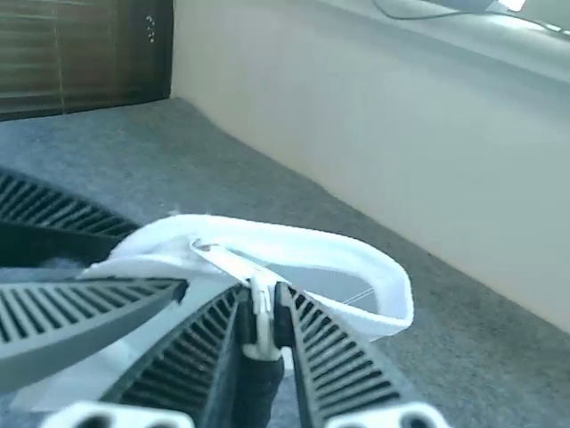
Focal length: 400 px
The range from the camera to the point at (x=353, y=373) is 8.8 cm.
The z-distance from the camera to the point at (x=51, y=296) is 12.7 cm.
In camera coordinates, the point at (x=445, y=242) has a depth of 50.7 cm.
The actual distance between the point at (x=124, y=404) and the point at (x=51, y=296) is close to 6.9 cm.
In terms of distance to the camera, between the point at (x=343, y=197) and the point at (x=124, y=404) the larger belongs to the point at (x=343, y=197).
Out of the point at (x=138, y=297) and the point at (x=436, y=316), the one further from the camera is the point at (x=436, y=316).
